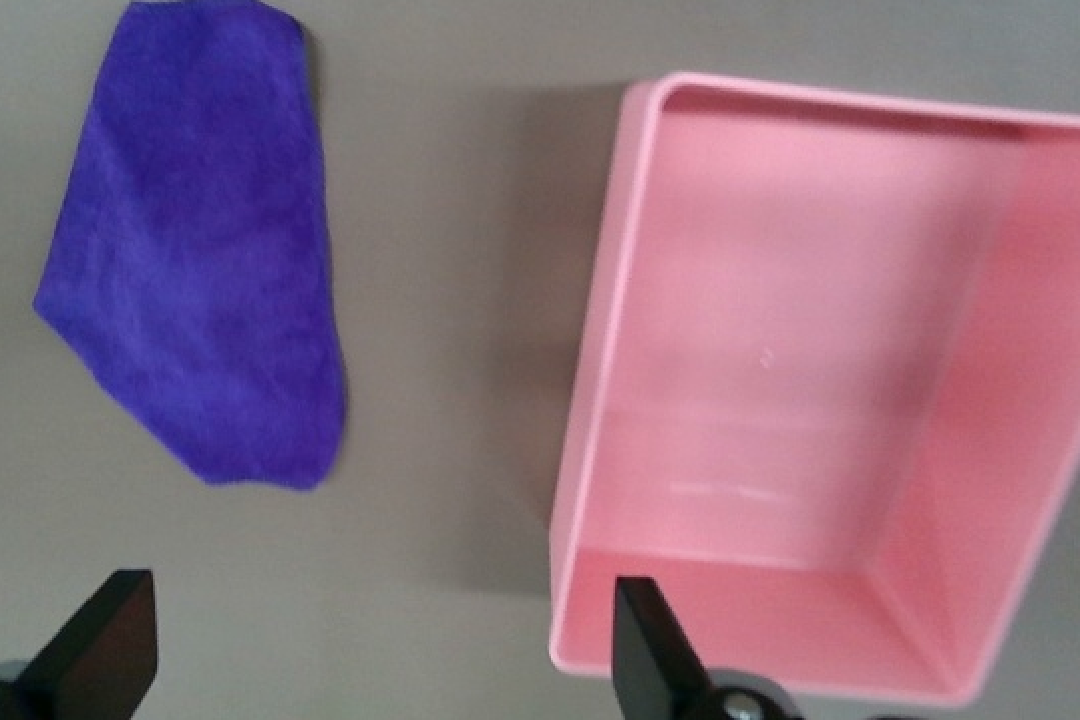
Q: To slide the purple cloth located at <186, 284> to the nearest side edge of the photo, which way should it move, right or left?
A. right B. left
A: B
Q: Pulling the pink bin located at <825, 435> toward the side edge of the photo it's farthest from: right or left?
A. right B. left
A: B
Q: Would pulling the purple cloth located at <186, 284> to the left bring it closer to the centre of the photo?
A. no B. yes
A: A
